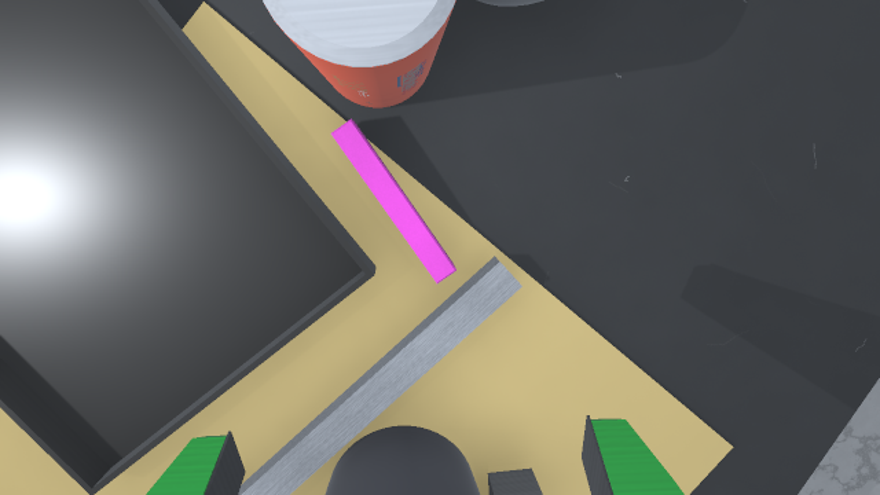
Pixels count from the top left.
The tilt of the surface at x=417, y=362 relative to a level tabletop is 0°.
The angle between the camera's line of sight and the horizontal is 80°.
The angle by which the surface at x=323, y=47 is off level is 44°.
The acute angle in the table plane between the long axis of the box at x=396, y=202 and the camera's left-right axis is 56°.
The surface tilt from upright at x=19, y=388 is 2°.
